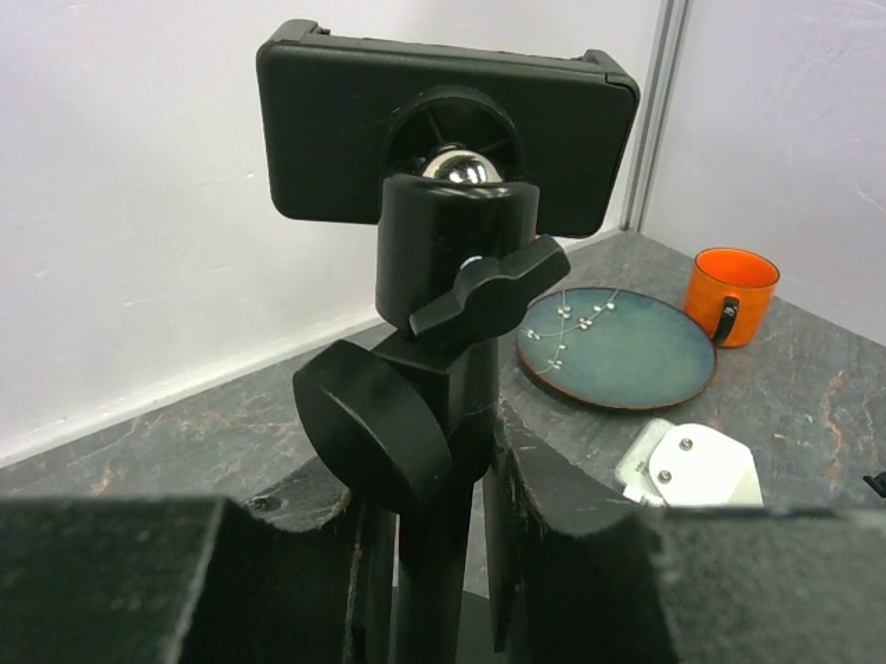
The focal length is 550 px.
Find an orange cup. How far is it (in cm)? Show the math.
Pixel: (717, 275)
Endpoints: (690, 282), (766, 310)
Size in the image = √((766 − 690)² + (310 − 282)²) = 81 px
True size ≈ 8.3 cm
Distance from the camera = focal length × true size / size in the image = 550 × 8.3 / 81 = 56.4 cm
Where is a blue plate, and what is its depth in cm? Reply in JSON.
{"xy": [611, 346], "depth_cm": 60.4}
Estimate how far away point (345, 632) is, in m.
0.069
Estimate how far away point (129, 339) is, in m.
0.527
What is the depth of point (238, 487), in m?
0.463
